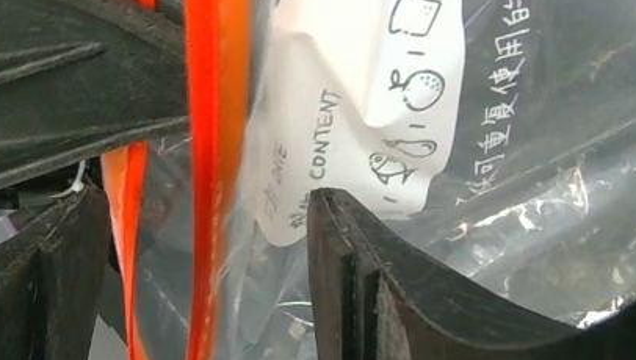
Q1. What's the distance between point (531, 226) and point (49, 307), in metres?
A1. 0.279m

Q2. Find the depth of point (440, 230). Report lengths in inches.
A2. 14.2in

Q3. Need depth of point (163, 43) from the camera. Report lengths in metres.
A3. 0.132m

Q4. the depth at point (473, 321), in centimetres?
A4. 7.6cm

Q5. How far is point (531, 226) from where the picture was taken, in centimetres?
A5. 33.9cm

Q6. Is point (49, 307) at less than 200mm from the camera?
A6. yes

